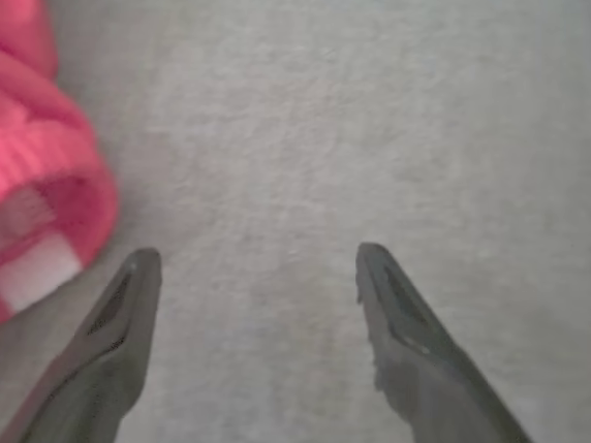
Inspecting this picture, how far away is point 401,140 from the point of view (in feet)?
0.534

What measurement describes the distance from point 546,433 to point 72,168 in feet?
0.414

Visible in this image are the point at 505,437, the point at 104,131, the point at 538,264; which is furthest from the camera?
the point at 104,131

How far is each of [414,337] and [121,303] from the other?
0.164 feet

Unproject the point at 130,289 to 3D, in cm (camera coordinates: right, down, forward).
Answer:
(-3.0, 1.2, 8.9)

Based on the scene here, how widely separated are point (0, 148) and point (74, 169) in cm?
1.6

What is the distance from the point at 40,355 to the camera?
129 millimetres

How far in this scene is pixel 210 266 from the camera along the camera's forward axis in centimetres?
14.1

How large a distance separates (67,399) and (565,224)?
0.451ft

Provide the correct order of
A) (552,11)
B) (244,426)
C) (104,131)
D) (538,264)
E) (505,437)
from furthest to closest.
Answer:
(552,11) → (104,131) → (538,264) → (244,426) → (505,437)

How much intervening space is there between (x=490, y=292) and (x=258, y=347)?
0.063 m

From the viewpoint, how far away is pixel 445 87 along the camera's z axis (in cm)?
17.4

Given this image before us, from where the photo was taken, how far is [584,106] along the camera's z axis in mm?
170

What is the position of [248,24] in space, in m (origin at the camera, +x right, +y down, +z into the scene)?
(-0.018, -0.076, 0.192)

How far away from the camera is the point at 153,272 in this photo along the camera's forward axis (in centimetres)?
9.7

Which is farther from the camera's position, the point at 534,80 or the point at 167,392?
the point at 534,80

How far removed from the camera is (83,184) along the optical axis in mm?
126

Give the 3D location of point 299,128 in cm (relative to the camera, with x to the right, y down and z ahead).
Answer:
(0.1, -3.0, 16.5)

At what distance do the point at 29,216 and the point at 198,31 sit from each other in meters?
0.102

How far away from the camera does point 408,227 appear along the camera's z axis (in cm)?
14.7

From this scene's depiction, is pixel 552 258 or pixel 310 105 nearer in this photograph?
pixel 552 258

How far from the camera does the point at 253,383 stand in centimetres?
12.5

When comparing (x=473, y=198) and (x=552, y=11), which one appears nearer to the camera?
(x=473, y=198)
